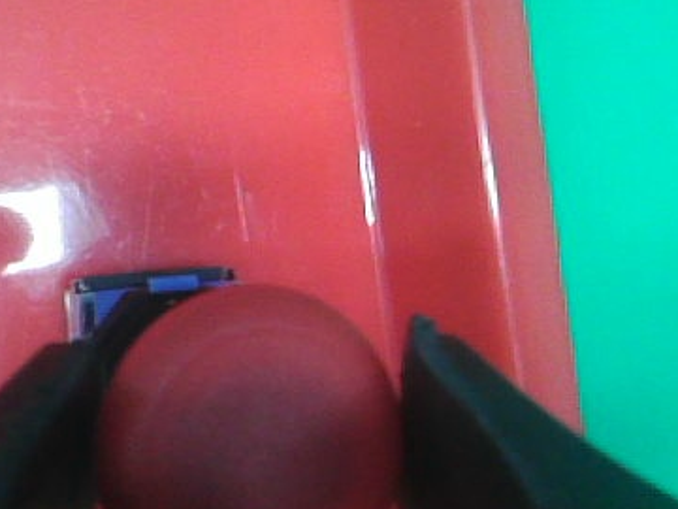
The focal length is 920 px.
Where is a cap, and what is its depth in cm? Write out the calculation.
Position in the image: (249, 459)
Edge pixels: (98, 445), (398, 445)
Apparent span = 398 - 98 = 300 px
Physical span ≈ 3.6 cm
Depth = focal length × physical span / apparent span = 920 × 3.6 / 300 = 11.0 cm
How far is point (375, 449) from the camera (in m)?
0.11
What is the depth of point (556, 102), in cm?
21.5
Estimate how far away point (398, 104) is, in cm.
18.8
